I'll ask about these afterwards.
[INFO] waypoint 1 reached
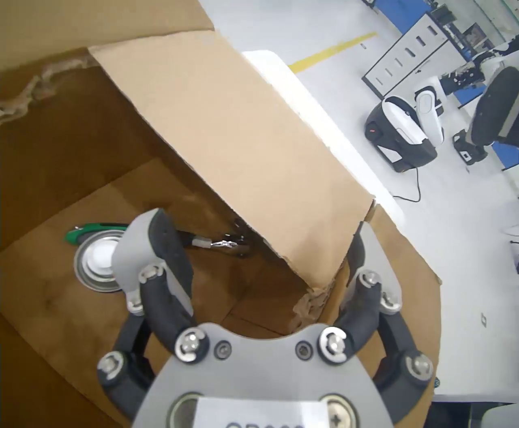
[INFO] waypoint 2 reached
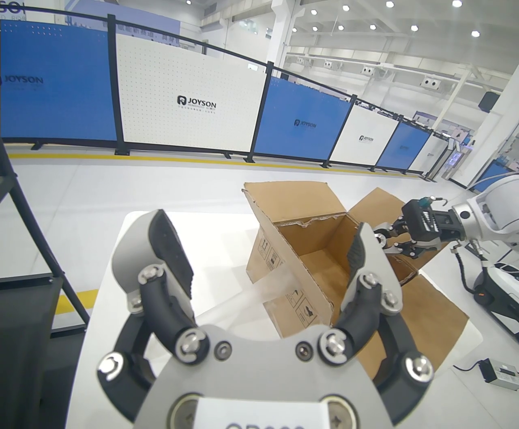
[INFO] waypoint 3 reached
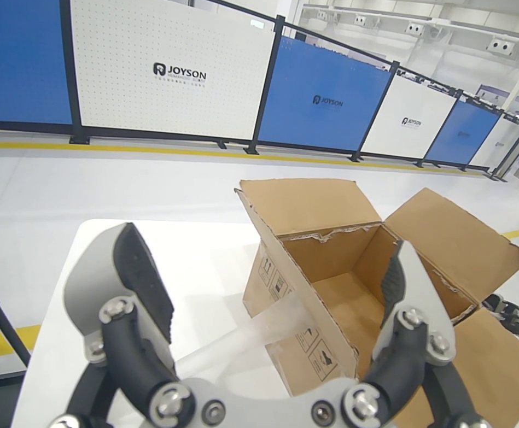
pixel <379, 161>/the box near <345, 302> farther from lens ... pixel <379, 161>
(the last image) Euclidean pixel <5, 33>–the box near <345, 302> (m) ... 2.42
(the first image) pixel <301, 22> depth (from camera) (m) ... 2.11
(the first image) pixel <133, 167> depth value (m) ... 0.24
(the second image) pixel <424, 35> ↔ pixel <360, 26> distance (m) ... 1.83
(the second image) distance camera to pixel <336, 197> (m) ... 0.60
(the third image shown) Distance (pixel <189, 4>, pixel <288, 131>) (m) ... 1.36
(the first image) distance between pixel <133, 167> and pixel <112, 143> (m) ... 0.06
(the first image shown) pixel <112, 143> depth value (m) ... 0.18
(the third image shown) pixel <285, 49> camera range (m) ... 2.31
